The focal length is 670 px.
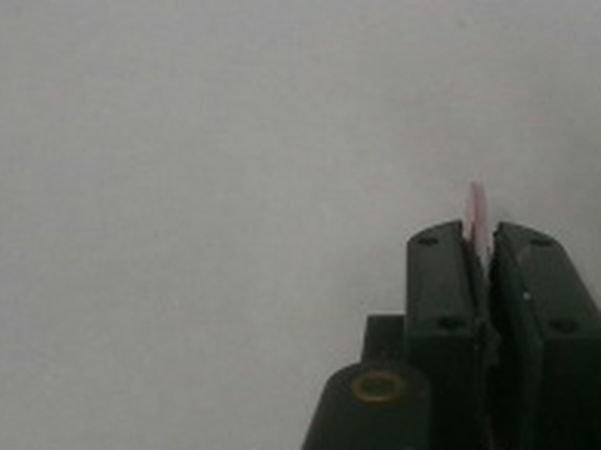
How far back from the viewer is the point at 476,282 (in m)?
0.089

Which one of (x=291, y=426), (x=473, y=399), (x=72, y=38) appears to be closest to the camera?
(x=473, y=399)

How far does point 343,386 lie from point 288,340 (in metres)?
0.049

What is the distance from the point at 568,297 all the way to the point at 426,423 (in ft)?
0.080

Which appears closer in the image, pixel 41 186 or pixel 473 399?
pixel 473 399

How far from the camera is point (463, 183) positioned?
123 mm

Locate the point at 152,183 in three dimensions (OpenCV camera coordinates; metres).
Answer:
(-0.028, -0.008, 0.137)

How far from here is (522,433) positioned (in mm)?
72

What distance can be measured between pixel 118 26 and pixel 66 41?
0.039ft

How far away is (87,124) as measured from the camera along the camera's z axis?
0.481ft

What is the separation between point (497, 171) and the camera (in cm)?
12.2

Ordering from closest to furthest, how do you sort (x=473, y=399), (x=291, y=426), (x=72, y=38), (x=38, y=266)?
(x=473, y=399) → (x=291, y=426) → (x=38, y=266) → (x=72, y=38)

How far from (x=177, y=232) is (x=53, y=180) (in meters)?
0.030

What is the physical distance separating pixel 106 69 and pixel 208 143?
3.1 centimetres

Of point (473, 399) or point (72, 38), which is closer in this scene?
point (473, 399)

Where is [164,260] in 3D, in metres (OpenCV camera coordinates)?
(-0.024, 0.007, 0.130)

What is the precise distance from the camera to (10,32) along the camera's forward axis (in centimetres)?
16.2

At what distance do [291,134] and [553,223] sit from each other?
5.4 cm

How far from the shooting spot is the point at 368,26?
142mm

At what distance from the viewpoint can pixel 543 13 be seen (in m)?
0.135

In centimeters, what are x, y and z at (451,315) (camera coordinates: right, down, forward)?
(1.7, 1.0, 7.5)

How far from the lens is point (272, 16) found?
14.9 cm

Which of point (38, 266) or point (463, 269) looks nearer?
point (463, 269)
